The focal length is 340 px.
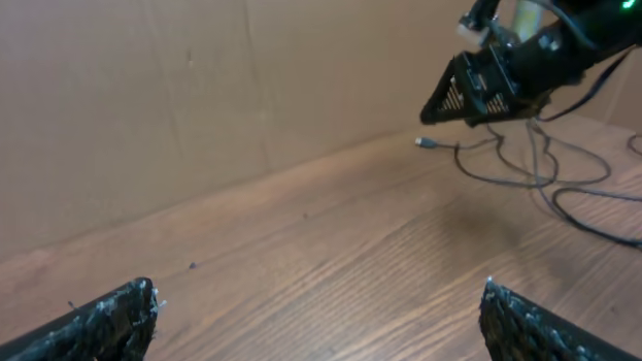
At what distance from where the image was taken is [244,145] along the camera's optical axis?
611mm

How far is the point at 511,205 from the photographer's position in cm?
53.3

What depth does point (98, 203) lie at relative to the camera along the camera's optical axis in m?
0.53

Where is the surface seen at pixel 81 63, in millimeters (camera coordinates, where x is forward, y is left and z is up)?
(443, 317, 155)

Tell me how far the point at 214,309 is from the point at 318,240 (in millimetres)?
168

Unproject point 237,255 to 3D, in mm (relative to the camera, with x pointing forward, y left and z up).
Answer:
(477, 118, -106)

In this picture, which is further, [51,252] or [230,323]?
[51,252]

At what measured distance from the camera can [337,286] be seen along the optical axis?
420 millimetres

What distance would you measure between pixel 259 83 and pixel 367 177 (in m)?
0.26

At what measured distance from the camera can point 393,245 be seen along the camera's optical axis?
1.557 ft

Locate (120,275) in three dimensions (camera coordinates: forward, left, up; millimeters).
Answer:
(455, 274, -130)

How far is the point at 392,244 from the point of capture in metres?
0.47

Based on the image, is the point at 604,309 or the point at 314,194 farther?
the point at 314,194

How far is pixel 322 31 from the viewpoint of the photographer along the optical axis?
593mm

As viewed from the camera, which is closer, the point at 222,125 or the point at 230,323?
the point at 230,323

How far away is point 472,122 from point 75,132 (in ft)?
1.79

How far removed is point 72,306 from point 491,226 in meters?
0.57

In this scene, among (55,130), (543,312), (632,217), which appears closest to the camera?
(543,312)

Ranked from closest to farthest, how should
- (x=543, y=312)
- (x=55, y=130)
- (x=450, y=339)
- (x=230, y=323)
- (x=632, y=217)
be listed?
(x=543, y=312) → (x=450, y=339) → (x=230, y=323) → (x=55, y=130) → (x=632, y=217)

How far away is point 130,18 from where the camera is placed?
17.66 inches

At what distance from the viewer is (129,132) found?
50.6 cm

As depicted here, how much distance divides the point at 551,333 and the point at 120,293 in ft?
0.32

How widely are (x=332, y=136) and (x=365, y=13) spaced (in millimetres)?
240
